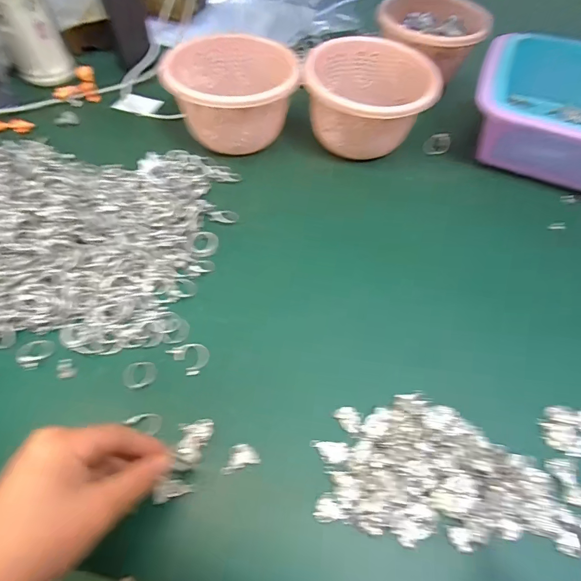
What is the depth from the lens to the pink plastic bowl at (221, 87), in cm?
45.1
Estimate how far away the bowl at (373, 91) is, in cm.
45.9
